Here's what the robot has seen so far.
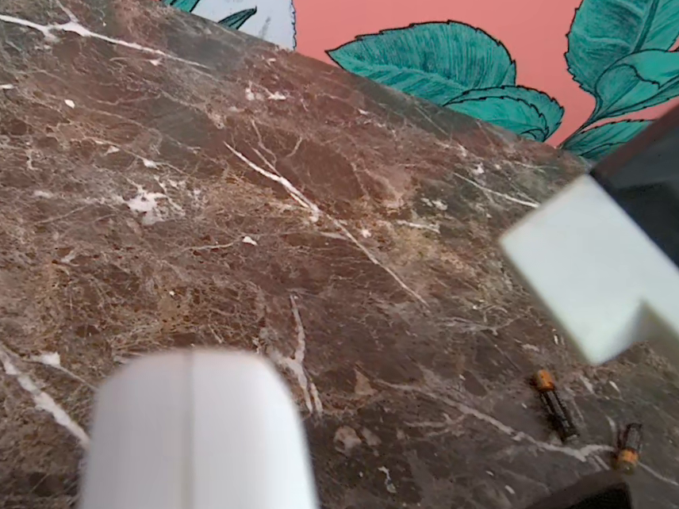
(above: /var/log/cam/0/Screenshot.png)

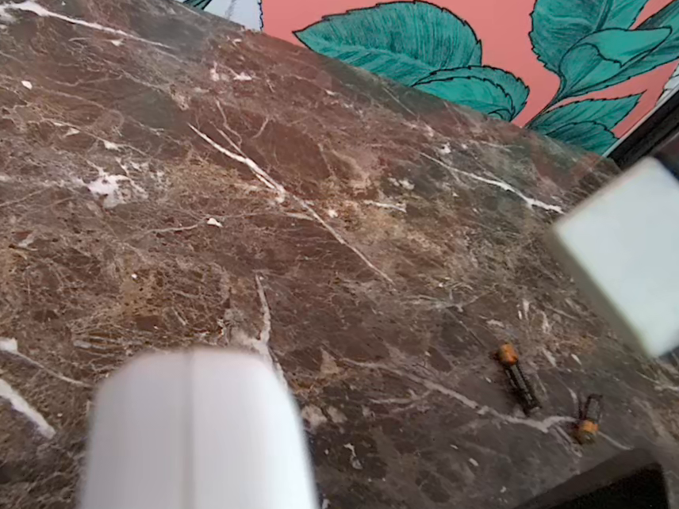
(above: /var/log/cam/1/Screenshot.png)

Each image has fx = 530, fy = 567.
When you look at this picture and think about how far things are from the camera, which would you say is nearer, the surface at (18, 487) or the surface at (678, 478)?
Closer: the surface at (18, 487)
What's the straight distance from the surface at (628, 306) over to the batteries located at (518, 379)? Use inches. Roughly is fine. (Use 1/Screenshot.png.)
About 11 inches.
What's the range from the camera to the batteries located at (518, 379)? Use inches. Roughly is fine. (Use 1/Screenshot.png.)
The camera is 14 inches from the batteries located at (518, 379).
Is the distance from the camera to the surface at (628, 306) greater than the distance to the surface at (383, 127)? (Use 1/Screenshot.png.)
No.
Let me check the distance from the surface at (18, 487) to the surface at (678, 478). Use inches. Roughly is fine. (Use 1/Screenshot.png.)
Somewhere around 17 inches.
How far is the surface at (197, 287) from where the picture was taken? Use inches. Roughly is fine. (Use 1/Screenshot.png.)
The depth is 11 inches.
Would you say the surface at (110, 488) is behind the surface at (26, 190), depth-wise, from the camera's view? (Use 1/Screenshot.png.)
No.
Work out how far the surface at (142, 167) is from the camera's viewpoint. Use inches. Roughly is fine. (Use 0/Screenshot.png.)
Roughly 12 inches from the viewpoint.
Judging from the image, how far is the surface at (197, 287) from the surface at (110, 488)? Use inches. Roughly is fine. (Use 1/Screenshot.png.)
My estimate is 9 inches.
